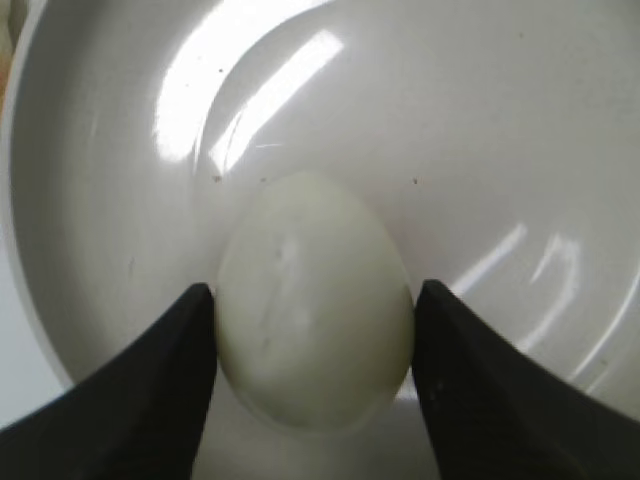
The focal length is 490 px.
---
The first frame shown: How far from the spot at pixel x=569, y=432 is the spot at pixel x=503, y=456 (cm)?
Around 1.0 cm.
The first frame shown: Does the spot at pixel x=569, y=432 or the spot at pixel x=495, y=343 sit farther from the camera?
The spot at pixel x=495, y=343.
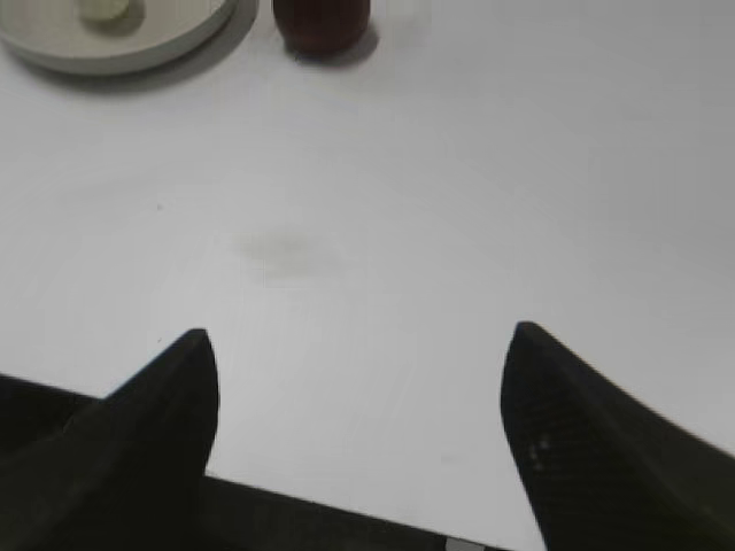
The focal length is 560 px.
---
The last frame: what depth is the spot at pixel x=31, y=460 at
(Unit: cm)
Around 7.4 cm.
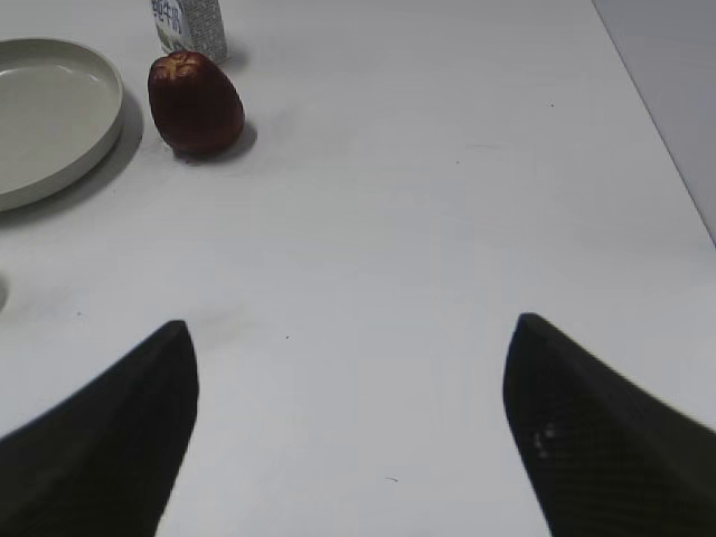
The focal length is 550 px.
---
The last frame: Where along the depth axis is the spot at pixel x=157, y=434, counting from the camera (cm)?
Around 9.9 cm.
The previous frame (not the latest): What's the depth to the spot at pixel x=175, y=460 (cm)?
Around 9.6 cm.
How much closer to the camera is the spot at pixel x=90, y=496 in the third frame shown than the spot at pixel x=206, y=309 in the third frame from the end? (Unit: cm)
3.3 cm.
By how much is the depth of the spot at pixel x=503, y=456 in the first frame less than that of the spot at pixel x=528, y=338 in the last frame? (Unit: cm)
3.9 cm.
